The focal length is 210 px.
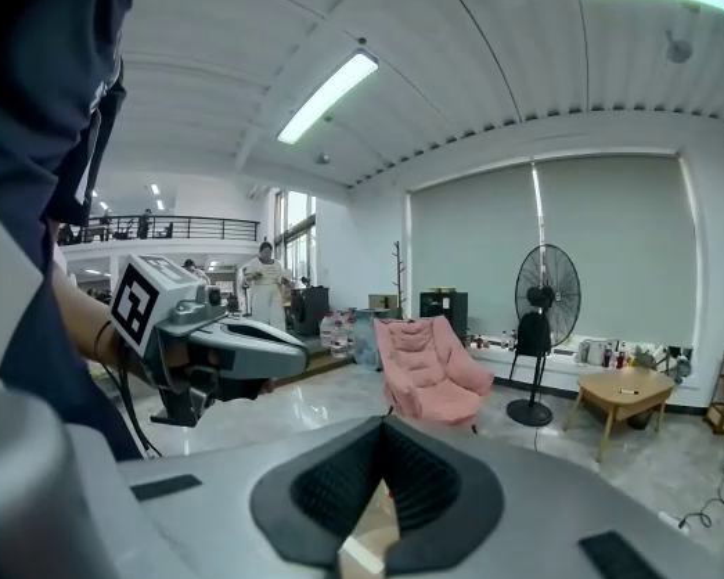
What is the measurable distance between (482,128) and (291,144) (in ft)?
7.73

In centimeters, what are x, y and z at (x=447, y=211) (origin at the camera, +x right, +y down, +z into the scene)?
(117.2, -111.4, 271.9)

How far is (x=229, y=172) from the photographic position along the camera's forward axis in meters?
2.52

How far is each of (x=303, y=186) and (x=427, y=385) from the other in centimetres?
336.4

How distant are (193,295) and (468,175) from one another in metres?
3.16

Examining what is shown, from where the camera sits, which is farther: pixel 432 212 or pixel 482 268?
pixel 432 212

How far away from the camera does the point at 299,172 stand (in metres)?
3.18

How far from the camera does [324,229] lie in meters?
4.60

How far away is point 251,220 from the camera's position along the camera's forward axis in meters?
8.01

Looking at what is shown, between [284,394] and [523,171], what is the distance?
3.84 m

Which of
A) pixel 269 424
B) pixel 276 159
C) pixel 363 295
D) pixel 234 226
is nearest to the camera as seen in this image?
pixel 269 424

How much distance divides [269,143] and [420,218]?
2320 mm

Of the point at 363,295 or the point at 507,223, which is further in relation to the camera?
the point at 363,295

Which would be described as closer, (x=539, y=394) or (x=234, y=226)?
(x=539, y=394)

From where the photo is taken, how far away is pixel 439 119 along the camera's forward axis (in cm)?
195.8

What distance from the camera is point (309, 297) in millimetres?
3746

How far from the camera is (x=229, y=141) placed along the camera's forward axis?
2.20 metres

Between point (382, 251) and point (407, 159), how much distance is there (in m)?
1.45

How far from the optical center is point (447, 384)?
1.34 metres

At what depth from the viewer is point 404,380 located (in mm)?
1103

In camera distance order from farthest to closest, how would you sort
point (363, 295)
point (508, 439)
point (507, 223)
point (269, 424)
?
1. point (363, 295)
2. point (507, 223)
3. point (269, 424)
4. point (508, 439)

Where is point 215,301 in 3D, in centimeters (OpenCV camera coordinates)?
(-15.8, 1.0, 20.5)

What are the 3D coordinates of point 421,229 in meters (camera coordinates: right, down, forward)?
(0.879, -0.918, 3.038)
